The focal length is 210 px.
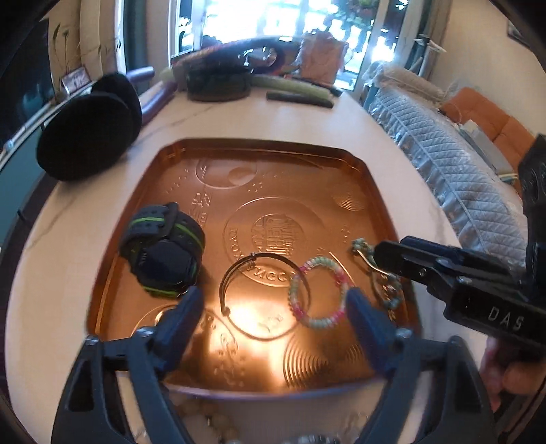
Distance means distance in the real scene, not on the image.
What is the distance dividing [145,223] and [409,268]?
15.2 cm

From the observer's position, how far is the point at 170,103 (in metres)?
0.342

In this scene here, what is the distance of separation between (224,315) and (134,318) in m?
0.070

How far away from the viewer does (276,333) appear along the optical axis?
0.132 meters

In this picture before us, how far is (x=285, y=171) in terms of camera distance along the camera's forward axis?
234 millimetres

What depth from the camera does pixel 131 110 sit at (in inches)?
6.95

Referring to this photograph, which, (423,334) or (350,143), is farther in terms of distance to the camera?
(350,143)

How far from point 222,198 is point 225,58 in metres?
0.406

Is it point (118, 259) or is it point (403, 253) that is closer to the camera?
point (403, 253)

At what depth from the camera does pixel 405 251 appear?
4.40 inches

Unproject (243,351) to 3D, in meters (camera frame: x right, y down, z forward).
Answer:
(-0.020, 0.079, 0.122)

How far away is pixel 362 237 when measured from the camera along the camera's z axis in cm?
18.1

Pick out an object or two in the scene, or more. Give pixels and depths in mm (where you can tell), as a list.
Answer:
- quilted sofa (460, 177)
- thin metal bangle (221, 285)
- dark bar (300, 99): 388 mm
- copper tray (273, 177): 226 mm

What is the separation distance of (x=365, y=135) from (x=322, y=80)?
0.412 meters

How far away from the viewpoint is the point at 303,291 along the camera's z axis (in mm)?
152

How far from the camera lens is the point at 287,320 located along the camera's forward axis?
13.9 centimetres

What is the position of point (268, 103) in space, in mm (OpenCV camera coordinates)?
(-12, -260, 369)

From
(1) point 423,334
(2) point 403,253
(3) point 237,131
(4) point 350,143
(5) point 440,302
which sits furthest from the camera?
(4) point 350,143
